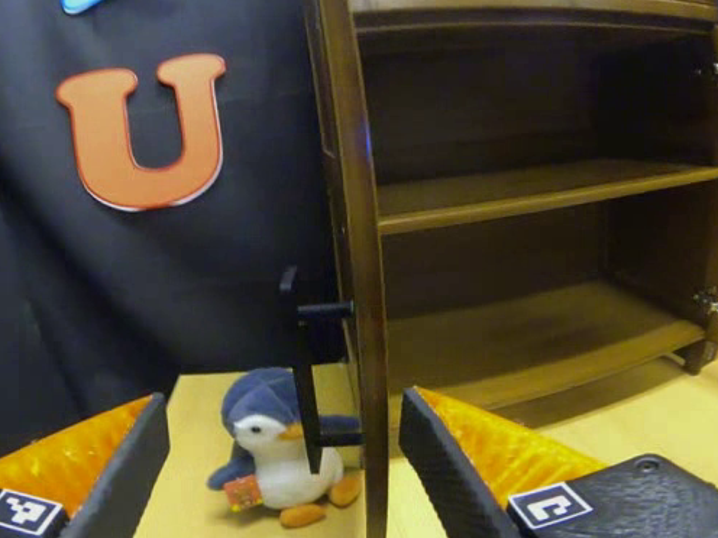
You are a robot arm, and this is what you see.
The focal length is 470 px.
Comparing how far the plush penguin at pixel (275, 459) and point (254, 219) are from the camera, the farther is point (254, 219).
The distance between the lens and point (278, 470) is 18 inches.
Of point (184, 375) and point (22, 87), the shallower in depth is point (22, 87).
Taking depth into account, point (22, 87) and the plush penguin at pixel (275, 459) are 32 inches apart.
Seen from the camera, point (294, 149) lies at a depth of 32 inches.
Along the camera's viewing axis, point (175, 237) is 32 inches out.
